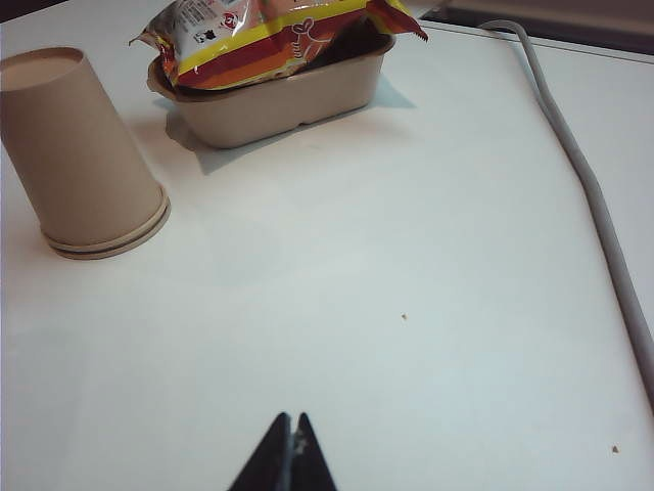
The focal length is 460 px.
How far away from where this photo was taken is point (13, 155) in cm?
23.8

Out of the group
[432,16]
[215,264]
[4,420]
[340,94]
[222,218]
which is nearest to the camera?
[4,420]

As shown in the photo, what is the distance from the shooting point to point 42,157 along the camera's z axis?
0.233 meters

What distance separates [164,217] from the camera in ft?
0.960

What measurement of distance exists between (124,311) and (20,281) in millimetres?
73

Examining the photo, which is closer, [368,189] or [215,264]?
[215,264]

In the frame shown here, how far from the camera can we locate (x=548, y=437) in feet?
0.589

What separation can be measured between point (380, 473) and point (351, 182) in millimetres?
185

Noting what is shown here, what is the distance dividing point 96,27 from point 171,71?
1.303ft

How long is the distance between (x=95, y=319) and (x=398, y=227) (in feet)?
0.560

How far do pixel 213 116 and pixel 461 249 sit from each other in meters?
0.190

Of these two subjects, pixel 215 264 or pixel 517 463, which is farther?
pixel 215 264

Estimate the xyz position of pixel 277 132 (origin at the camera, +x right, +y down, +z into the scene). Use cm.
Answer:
(-4.3, -8.6, 35.9)

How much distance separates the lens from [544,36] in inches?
18.45

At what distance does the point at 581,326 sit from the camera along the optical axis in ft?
0.705

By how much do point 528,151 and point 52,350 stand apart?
30.9cm

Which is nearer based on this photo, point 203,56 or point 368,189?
point 203,56

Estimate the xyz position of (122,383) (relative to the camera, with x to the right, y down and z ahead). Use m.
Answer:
(-0.095, 0.063, 0.211)

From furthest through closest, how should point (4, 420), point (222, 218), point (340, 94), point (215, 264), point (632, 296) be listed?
point (340, 94)
point (222, 218)
point (215, 264)
point (632, 296)
point (4, 420)

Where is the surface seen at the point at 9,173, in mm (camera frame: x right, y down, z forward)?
(-243, -53, 350)

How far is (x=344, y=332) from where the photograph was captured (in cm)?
22.1

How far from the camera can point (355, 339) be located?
0.717 ft

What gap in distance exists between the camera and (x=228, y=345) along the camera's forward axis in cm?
22.1
